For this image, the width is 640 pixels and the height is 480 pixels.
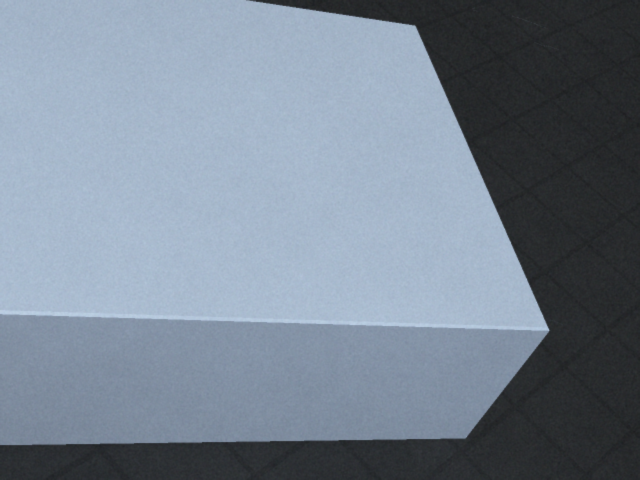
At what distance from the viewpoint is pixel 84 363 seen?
341mm

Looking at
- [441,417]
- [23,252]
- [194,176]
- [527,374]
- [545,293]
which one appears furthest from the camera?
[545,293]

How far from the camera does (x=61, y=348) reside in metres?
0.333

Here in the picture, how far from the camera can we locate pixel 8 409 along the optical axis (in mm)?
350

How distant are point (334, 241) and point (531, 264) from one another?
0.166 metres

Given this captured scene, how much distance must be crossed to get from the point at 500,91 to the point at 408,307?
264 millimetres

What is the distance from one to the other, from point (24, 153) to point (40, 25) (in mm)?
66

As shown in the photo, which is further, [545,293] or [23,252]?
[545,293]

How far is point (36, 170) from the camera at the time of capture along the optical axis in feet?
1.165

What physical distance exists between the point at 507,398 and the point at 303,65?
6.08 inches

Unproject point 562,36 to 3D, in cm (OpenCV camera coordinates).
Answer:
(14.2, -11.9, 66.9)

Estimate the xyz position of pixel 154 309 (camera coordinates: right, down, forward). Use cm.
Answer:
(-4.8, 2.0, 33.4)

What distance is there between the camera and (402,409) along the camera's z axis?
406 millimetres

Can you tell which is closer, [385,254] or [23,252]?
[23,252]

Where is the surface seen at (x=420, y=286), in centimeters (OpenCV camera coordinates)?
(3.3, 1.5, 38.0)

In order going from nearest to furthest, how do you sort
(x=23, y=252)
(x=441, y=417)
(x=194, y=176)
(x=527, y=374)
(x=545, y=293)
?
(x=23, y=252) → (x=194, y=176) → (x=441, y=417) → (x=527, y=374) → (x=545, y=293)

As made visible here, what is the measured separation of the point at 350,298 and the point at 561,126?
0.911 ft

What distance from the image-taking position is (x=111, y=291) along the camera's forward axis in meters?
0.333

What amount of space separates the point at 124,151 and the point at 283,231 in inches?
2.29

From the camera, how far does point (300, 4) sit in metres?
0.596

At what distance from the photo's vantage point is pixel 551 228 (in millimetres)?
541

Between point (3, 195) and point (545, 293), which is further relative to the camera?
point (545, 293)

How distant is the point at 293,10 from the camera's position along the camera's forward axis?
464mm
